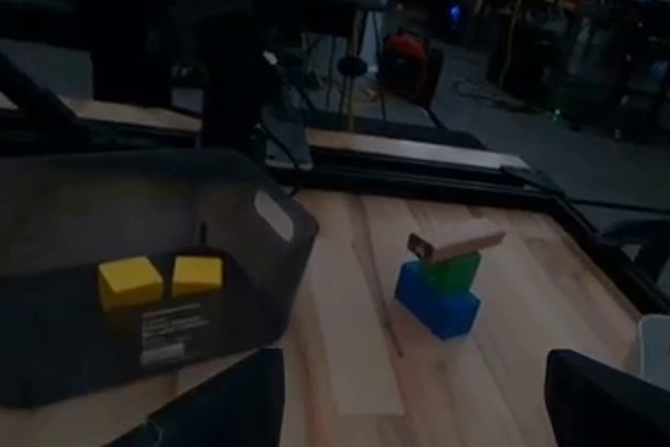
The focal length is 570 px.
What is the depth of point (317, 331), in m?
0.393
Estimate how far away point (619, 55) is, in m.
4.251
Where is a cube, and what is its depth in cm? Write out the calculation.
Location: (132, 287)
Endpoints: (99, 288), (160, 276)
Span in pixels = √((160 - 99)² + (288 - 276)²) = 62 px
Real span ≈ 3.6 cm
Distance from the camera = focal length · real span / span in pixels = 570 · 3.6 / 62 = 33.1 cm
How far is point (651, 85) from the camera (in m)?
4.263
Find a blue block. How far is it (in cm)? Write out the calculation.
Location: (444, 312)
Endpoints: (397, 279), (472, 326)
Span in pixels = √((472 - 397)² + (326 - 279)²) = 89 px
Real span ≈ 6.6 cm
Distance from the camera = focal length · real span / span in pixels = 570 · 6.6 / 89 = 42.3 cm
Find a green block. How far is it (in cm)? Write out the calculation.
Location: (449, 273)
Endpoints: (427, 281), (477, 270)
Span in pixels = √((477 - 427)² + (281 - 270)²) = 51 px
Real span ≈ 3.7 cm
Distance from the camera = focal length · real span / span in pixels = 570 · 3.7 / 51 = 41.4 cm
